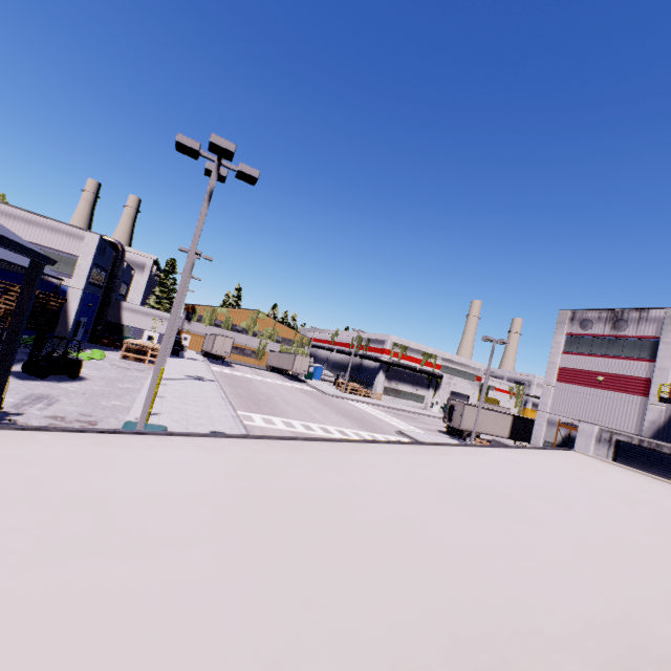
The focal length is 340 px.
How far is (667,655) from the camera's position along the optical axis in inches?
53.1

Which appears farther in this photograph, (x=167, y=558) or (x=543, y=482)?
(x=543, y=482)

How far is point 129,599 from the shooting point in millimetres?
1180

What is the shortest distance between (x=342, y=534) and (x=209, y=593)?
0.76 m

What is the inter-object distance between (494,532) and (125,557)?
2.05 metres

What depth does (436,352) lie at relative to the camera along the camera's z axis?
60062mm

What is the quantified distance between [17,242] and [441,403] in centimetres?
6217

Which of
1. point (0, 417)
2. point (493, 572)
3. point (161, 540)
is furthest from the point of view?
point (0, 417)

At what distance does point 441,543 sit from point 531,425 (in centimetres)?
4448

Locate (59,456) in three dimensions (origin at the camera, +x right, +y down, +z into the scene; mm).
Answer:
(-1764, 773, 2143)

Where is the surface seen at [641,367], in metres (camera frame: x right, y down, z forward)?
(23.87, 2.50, 26.20)

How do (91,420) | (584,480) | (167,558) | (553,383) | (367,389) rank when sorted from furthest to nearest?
(367,389), (553,383), (91,420), (584,480), (167,558)

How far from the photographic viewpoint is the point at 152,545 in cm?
147

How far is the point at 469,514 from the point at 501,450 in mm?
2478

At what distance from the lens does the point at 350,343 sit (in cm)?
6788

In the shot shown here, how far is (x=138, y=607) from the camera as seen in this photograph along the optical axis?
3.78 ft

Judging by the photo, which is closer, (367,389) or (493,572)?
(493,572)

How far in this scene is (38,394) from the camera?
1508 cm

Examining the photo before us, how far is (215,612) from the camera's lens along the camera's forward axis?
1.18m

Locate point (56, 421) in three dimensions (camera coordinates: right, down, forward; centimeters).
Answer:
(-1048, 324, 1259)

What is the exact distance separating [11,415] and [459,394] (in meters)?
63.0

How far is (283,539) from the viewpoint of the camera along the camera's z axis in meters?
1.68

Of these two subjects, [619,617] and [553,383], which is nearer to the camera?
[619,617]
